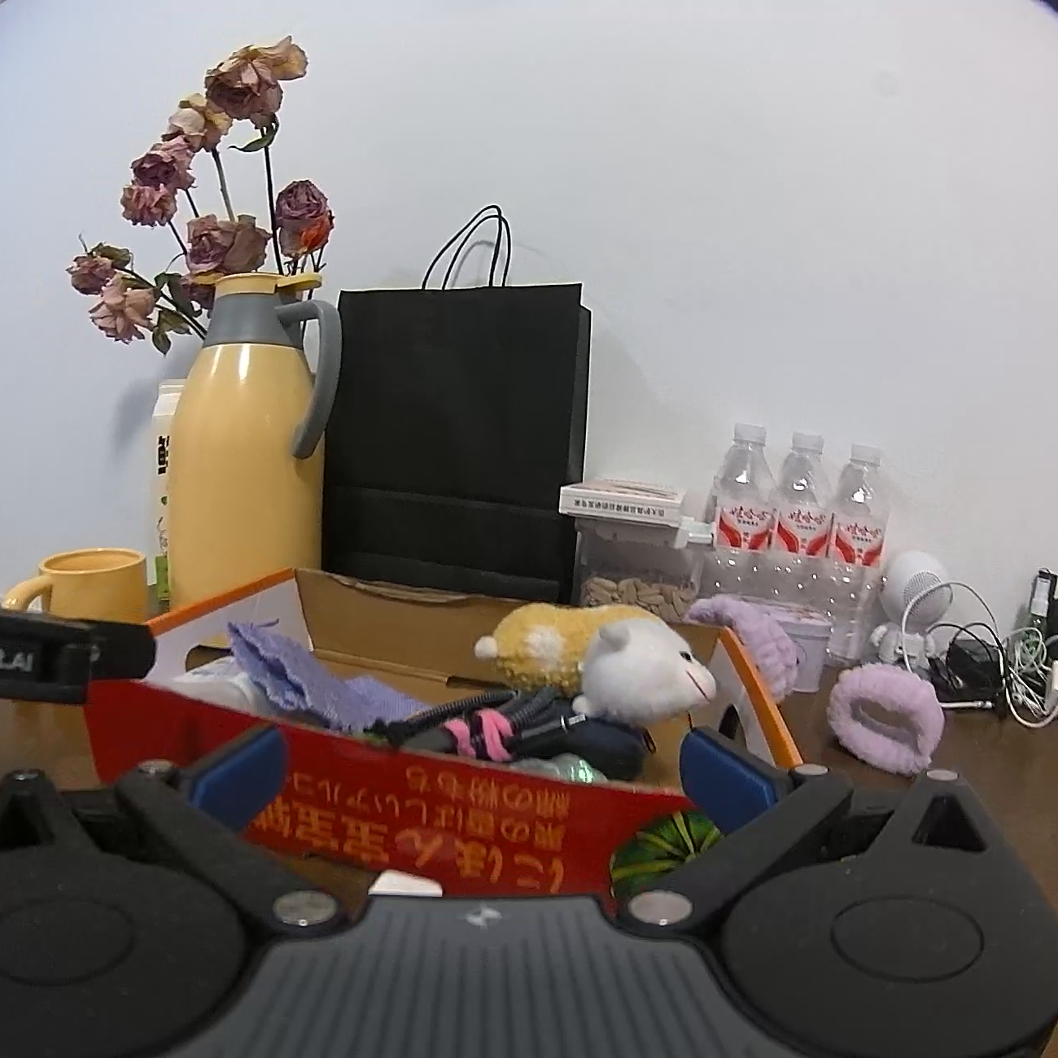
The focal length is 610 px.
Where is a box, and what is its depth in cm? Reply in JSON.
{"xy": [477, 828], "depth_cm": 21.0}
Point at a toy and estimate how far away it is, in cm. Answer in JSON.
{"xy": [640, 670], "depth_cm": 26.0}
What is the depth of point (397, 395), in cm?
56.0
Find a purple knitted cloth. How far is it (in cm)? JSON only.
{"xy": [282, 666], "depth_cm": 29.4}
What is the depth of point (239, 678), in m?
0.29
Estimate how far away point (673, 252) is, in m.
0.55
